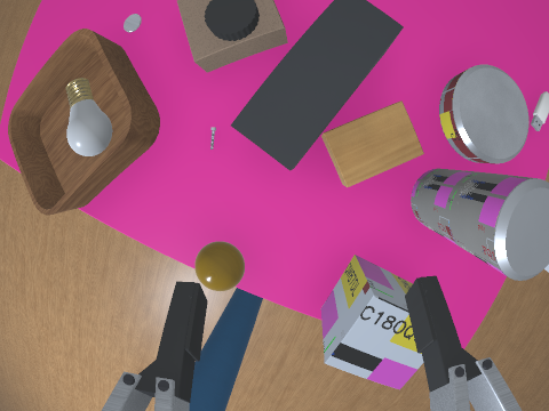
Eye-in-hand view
> The can at 493,217 and the block at 372,144: distance (cm)? Leave out the unit.
11.0
> please estimate depth for the spot at pixel 232,8
(in cm) Leave out the unit.
18.5
> What depth would a depth sensor at the camera report for the ball at 220,266 (cm)? Leave out the unit.
22.3
> For this image, determine the depth of the spot at pixel 399,58. (in cm) Leave out the unit.
22.0
> What is the distance between the camera and the cap at 231,18 (cm)? Leave out the unit.
18.6
> does the camera sit more than 61 centimetres from the spot at pixel 516,393
Yes
